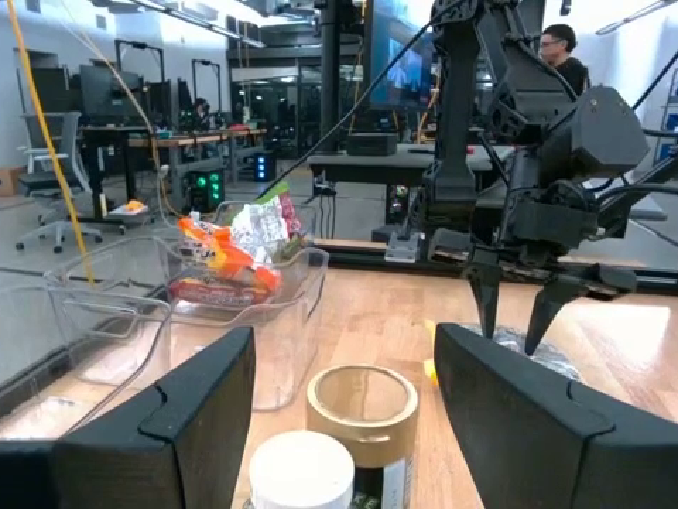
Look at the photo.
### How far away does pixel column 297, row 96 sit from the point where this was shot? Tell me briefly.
Maybe 484.9 centimetres.

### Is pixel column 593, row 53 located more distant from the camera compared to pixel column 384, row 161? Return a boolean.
true

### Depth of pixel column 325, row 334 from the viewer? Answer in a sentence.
It's 54.6 centimetres away.

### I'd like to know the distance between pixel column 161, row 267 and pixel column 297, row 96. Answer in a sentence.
The distance is about 456.4 centimetres.

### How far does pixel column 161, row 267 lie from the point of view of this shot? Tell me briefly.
Depth: 61.4 centimetres.

